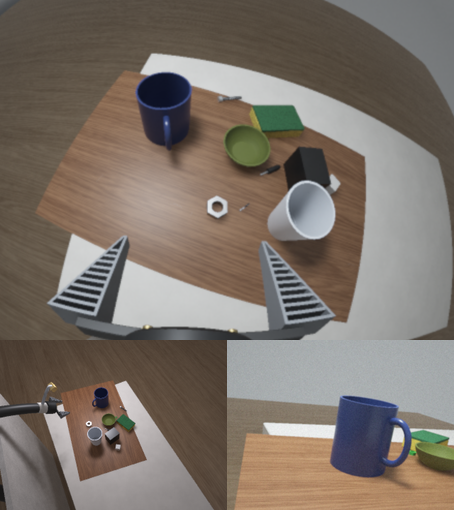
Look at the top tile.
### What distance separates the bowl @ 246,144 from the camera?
17.3 inches

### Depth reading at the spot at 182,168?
15.6 inches

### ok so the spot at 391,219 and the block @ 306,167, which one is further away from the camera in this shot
The spot at 391,219

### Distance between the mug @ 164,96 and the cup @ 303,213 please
13.1 inches

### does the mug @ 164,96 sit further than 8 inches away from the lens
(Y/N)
Y

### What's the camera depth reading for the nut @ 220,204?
14.7 inches

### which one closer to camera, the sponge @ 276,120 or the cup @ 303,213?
The cup

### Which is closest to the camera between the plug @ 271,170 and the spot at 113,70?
The plug @ 271,170

